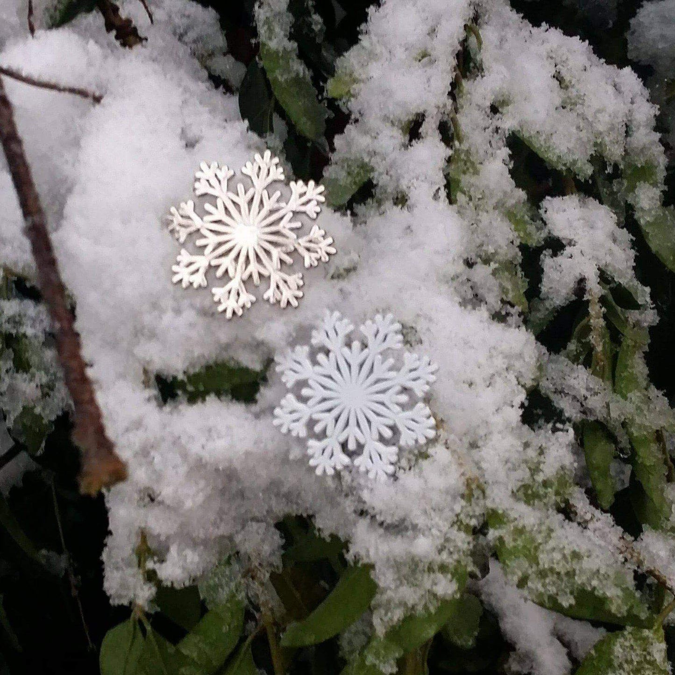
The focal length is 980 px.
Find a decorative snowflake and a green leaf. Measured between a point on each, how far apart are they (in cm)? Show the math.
Decorative snowflake: at (355, 397), depth ≈ 21.5 cm
Green leaf: at (565, 577), depth ≈ 19.4 cm
Gap across the image ≈ 5.3 cm
Depth gap = 21.5 − 19.4 = 2.1 cm
Total distance = √(gap across the image² + depth gap²) = √(5.3² + 2.1²) = 5.7 cm
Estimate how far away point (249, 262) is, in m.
0.220
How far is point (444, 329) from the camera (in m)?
0.214
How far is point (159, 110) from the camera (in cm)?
22.4
